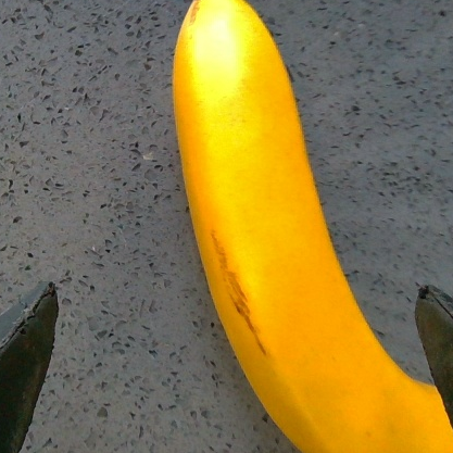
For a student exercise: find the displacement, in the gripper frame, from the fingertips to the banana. right by 2.4 centimeters, then down by 2.7 centimeters, then back by 0.1 centimeters
